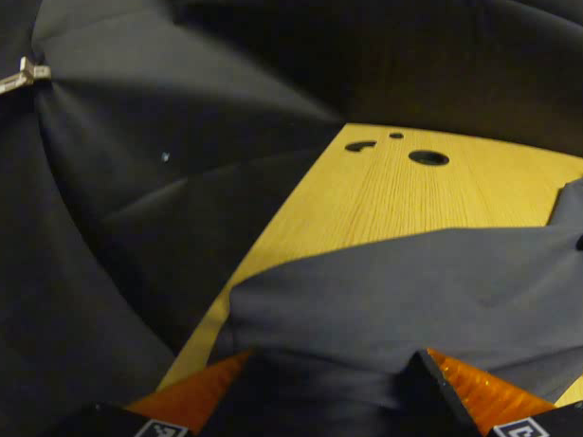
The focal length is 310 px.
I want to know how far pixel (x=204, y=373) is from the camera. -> approx. 11.1cm
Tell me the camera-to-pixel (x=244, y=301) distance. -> approx. 17.3cm
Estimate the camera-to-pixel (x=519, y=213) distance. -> approx. 23.9cm
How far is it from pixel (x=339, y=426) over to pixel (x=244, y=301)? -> approx. 9.7cm
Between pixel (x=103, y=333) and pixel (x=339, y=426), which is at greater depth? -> pixel (x=103, y=333)
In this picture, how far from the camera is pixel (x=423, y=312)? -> approx. 15.0cm
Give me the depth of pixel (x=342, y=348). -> approx. 13.9cm
